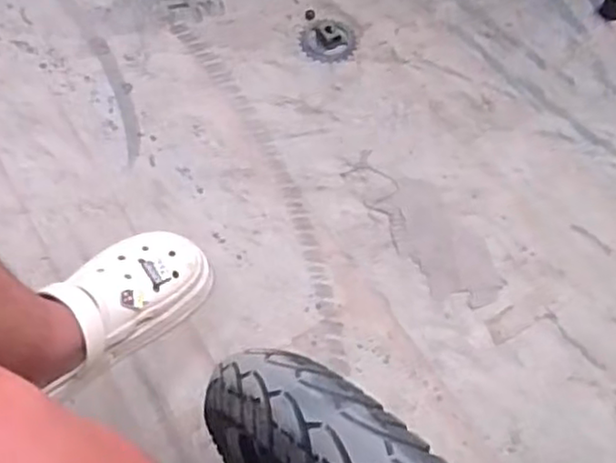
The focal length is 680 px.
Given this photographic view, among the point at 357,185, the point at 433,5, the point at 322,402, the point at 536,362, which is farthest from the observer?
the point at 433,5

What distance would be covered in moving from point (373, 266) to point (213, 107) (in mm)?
313

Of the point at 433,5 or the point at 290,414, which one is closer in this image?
the point at 290,414

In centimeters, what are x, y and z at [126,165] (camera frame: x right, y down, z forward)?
(-23.7, -8.7, 88.2)

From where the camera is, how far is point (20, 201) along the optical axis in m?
0.845

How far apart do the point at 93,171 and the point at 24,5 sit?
0.321 meters

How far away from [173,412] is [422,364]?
0.281m

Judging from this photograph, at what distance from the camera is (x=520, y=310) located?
2.722 feet

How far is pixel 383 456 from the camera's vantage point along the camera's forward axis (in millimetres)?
363

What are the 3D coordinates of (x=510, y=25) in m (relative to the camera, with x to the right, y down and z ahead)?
(0.312, -0.319, 1.058)

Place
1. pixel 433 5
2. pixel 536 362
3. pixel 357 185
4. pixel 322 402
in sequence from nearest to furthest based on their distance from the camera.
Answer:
1. pixel 322 402
2. pixel 536 362
3. pixel 357 185
4. pixel 433 5

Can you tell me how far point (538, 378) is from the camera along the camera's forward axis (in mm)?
794

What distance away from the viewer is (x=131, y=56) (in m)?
0.970

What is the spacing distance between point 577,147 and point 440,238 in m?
0.247

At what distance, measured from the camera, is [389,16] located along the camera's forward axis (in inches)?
41.40

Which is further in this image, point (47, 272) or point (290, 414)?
point (47, 272)

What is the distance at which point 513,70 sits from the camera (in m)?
1.014

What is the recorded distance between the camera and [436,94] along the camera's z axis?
0.974 metres

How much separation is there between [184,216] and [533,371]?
45.3cm

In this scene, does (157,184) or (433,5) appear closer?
(157,184)

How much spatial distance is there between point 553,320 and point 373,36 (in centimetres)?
48.6

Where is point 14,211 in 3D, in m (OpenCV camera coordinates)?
(-0.365, -0.025, 0.837)

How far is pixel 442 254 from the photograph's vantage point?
0.859 metres
